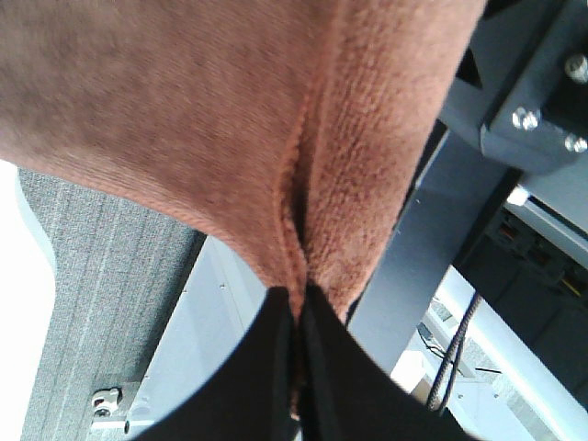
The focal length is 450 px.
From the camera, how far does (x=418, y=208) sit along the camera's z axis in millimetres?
297

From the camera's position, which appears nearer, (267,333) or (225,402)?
(225,402)

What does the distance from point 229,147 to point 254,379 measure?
0.095m

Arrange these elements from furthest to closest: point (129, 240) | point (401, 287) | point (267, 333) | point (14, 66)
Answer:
point (129, 240) → point (401, 287) → point (14, 66) → point (267, 333)

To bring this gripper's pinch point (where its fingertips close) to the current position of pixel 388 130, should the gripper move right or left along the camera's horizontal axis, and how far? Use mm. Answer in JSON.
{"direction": "right", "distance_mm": 25}

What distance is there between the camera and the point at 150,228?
3.293 ft

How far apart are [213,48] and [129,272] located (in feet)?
3.229

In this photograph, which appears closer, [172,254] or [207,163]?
[207,163]

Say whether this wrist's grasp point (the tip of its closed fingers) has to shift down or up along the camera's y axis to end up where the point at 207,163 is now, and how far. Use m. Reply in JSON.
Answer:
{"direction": "up", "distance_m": 0.045}

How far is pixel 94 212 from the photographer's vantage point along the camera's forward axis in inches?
37.07

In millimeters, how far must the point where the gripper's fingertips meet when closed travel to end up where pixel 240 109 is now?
74

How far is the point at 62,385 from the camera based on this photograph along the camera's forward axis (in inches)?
46.63

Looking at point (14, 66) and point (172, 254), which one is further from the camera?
point (172, 254)

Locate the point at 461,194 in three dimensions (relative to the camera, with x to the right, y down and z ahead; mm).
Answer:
(114, -4, 307)

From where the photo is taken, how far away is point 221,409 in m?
0.066

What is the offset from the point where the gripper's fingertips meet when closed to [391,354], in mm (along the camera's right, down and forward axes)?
(73, 81, 215)

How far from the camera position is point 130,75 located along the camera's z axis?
0.159 metres

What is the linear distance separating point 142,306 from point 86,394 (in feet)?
1.120

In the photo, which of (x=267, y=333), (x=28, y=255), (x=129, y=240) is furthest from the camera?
(x=129, y=240)

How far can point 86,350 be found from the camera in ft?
3.757

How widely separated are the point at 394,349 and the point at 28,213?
256 mm

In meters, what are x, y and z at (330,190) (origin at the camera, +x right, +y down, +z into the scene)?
(0.010, -0.003, 0.119)

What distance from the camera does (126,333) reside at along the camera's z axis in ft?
3.788

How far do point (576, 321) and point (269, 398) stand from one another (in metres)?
0.269

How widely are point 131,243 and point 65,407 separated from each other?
1.879 feet

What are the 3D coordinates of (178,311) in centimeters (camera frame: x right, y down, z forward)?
(-27.3, 26.8, 109.6)

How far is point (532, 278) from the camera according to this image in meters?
0.295
